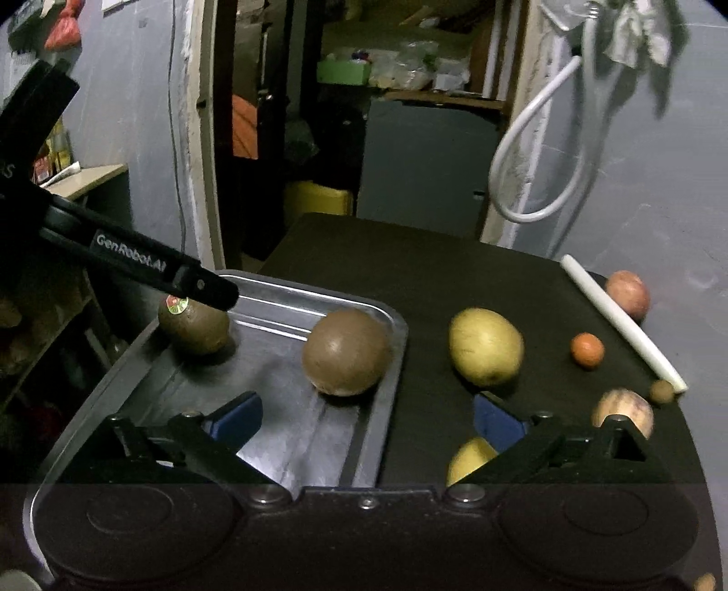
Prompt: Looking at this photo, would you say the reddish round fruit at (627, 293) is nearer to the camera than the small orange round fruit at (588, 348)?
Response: no

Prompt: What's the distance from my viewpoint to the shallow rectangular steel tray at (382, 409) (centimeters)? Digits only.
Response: 21.4

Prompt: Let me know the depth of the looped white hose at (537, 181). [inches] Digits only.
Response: 23.7

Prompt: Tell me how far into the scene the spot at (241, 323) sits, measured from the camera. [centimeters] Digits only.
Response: 28.3

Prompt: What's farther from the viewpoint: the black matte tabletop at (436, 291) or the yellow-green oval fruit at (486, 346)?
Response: black matte tabletop

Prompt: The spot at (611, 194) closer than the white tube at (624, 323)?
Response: no

